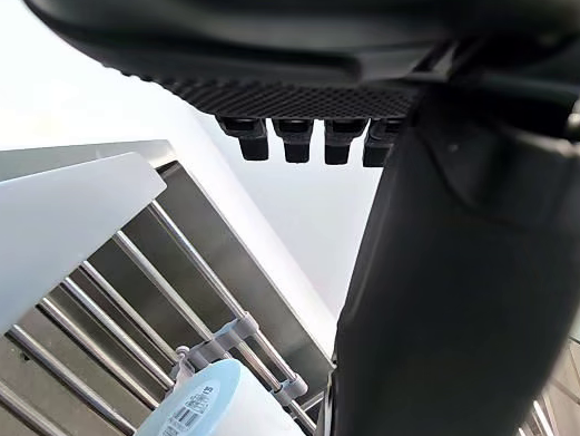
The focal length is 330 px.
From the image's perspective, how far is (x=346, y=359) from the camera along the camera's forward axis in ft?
0.22

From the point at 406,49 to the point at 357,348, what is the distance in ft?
0.17

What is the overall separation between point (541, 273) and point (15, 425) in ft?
0.68

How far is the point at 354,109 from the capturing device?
0.252 feet

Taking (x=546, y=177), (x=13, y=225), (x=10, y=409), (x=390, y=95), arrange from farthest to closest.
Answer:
(x=10, y=409) > (x=13, y=225) > (x=390, y=95) > (x=546, y=177)

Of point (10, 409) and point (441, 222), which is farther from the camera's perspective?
point (10, 409)

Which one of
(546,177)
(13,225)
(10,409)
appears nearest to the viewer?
(546,177)

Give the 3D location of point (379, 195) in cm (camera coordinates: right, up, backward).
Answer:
(1.7, 0.4, -6.1)

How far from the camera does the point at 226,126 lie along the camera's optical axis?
0.12 m

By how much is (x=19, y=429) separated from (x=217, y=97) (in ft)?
0.57

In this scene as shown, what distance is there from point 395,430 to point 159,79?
76mm

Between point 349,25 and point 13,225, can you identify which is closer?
point 349,25

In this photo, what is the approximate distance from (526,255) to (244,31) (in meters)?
0.05

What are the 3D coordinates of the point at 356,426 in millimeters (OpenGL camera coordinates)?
(13, -42, -66)

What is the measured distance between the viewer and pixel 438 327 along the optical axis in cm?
5.3

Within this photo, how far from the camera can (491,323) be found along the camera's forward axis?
0.05m

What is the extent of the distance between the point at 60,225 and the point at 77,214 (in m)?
0.01

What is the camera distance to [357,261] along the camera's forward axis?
0.228 ft

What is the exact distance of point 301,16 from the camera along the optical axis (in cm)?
4.3

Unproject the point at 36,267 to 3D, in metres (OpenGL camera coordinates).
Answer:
(-0.066, -0.013, -0.093)

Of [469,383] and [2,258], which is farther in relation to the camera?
[2,258]

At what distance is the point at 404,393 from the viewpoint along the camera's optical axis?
59 mm

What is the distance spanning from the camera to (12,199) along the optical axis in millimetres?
104
